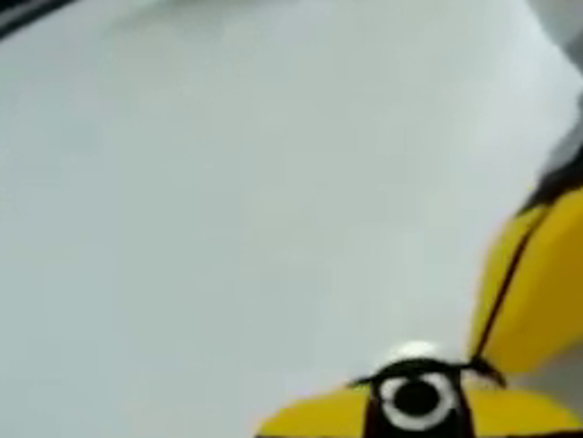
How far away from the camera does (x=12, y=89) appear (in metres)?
0.518

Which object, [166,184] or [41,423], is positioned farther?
[166,184]

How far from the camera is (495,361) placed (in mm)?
108

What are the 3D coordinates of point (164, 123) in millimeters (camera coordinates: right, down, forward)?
(-92, -65, 330)

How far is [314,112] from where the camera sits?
297 millimetres

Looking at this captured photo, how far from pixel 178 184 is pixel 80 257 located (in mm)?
69

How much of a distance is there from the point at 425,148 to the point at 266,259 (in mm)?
104

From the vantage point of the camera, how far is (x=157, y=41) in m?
0.503

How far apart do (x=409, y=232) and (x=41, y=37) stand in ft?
2.620

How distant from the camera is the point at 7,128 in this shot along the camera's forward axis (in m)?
0.411

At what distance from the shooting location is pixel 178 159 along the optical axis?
288 millimetres

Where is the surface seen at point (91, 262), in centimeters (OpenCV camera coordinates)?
(-10.2, 2.3, 23.0)

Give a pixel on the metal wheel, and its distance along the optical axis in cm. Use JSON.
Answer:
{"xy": [416, 409], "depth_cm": 12.0}

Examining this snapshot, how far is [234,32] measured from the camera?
46.3 cm

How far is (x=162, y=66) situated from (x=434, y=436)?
0.408m

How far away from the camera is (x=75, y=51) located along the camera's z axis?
1.880ft

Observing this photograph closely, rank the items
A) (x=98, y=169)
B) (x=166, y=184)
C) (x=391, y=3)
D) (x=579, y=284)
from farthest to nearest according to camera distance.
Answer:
1. (x=391, y=3)
2. (x=98, y=169)
3. (x=166, y=184)
4. (x=579, y=284)

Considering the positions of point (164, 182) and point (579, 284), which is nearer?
point (579, 284)
